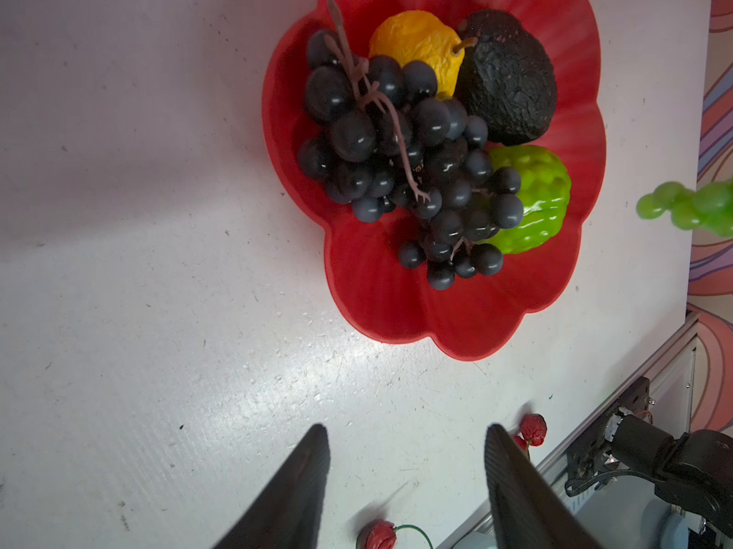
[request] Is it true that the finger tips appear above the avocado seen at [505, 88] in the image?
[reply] no
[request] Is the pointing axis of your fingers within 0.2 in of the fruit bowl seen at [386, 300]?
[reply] no
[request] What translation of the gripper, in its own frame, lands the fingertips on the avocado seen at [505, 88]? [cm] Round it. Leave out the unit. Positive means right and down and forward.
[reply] (+6, -10, +15)
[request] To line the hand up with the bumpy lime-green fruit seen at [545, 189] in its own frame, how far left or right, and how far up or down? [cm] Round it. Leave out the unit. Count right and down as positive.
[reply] (+9, -4)
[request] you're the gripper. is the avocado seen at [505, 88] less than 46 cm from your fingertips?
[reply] yes
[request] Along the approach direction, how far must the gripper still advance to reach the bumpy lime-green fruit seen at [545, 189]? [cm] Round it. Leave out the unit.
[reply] 13
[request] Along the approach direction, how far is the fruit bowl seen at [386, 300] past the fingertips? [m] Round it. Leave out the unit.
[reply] 0.10
